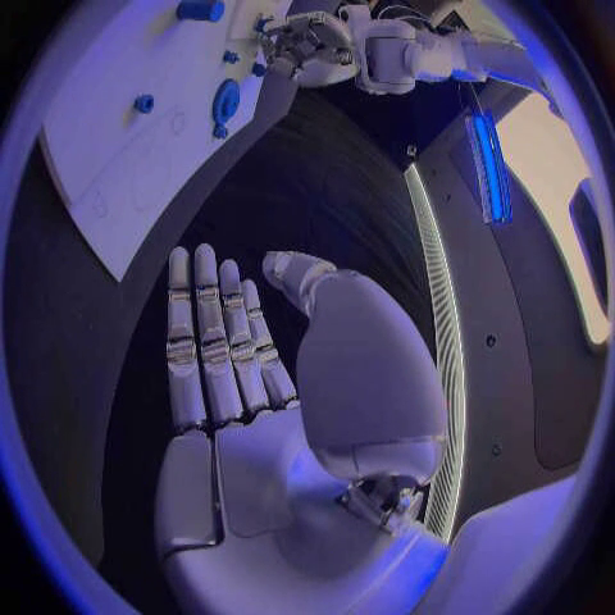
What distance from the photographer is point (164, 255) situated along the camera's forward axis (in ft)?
0.781

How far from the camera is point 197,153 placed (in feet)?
0.632

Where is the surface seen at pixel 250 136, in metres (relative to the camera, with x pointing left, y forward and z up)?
(0.146, 0.377, 0.382)

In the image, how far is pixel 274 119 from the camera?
0.472 meters

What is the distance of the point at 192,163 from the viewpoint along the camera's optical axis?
7.65 inches

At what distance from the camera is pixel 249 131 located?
35.0cm

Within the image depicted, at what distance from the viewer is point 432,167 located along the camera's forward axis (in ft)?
5.824

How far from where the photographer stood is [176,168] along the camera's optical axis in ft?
0.533

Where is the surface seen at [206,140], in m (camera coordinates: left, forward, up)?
(0.151, 0.196, 0.211)

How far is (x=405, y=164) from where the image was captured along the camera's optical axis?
7.191 feet

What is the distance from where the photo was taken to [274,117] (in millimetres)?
462
